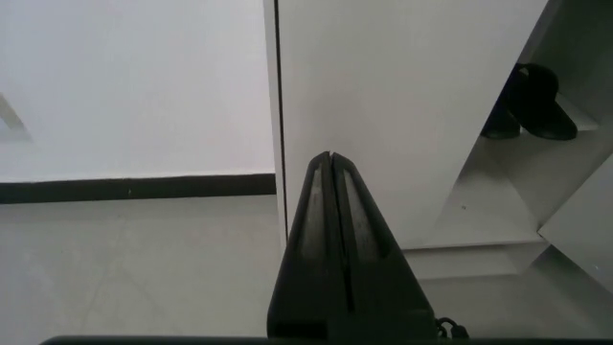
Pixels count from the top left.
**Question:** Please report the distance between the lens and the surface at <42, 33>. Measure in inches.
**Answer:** Close to 22.8 in.

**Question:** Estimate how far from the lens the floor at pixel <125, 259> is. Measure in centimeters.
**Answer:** That's 76.4 cm.

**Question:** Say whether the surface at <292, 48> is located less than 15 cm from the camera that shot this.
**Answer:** No.

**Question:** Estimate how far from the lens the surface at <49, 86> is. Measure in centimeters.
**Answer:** I'd estimate 65.0 cm.

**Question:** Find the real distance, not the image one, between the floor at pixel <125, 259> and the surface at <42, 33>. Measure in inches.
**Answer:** Approximately 20.0 in.

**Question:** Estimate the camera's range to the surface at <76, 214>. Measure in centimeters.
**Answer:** Approximately 84.9 cm.

